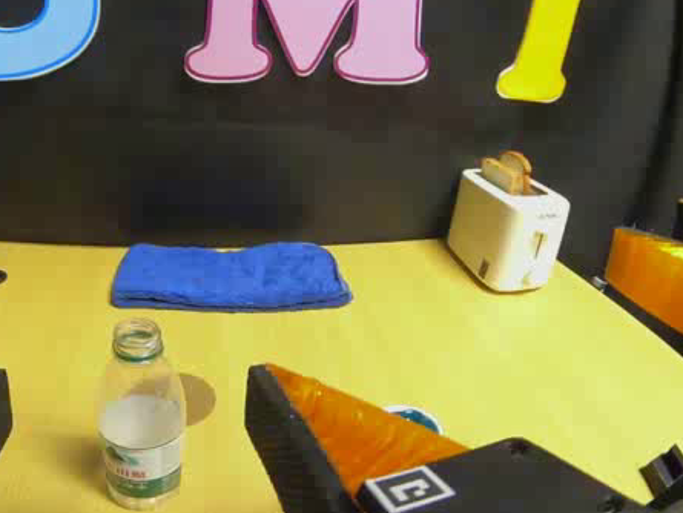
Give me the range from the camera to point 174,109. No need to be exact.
The depth is 60 cm.
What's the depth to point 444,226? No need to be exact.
The depth is 93 cm.
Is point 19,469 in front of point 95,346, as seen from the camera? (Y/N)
Y
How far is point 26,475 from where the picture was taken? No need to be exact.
Close to 35 cm.
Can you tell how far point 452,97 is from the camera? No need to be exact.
Somewhere near 75 cm.
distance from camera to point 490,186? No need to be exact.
Maybe 82 cm.
